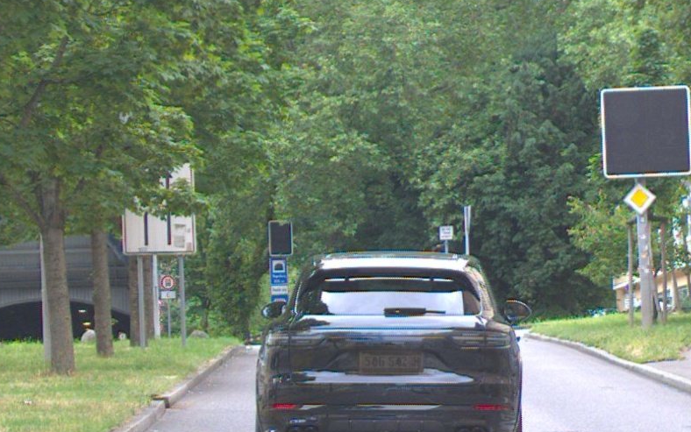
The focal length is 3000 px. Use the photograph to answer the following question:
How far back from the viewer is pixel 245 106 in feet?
156

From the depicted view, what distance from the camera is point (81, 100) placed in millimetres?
32118

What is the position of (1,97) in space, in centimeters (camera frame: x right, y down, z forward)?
(-353, -120, 3088)

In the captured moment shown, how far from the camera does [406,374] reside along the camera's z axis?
21.1 meters

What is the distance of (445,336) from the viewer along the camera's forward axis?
2101 cm

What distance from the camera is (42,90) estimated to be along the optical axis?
32.7 meters

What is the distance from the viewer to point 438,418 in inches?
824

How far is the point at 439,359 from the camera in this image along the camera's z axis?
20914 mm

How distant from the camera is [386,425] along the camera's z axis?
68.9 ft

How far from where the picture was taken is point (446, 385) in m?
21.1
